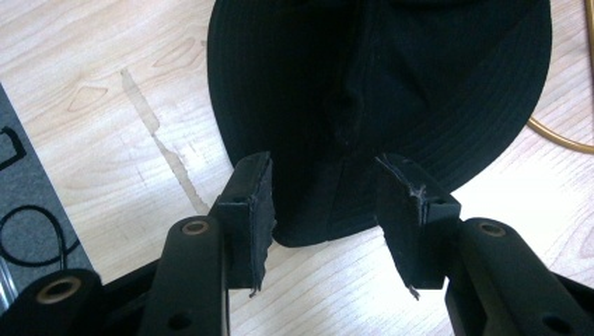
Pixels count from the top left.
Prompt: Which would the camera see as farther away: the hat brim at pixel (378, 91) or the spot at (371, 297)?
Response: The spot at (371, 297)

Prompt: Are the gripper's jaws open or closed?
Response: The gripper's jaws are open, with a gap between them.

Prompt: Which one is less deep in the scene, the spot at (115, 31) or the spot at (374, 149)?
Response: The spot at (374, 149)

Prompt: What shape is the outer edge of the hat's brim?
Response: Curved and rounded

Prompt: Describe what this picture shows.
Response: A black gripper with two worn jaws is held over a dark fabric hat lying on a light wood-grain surface.

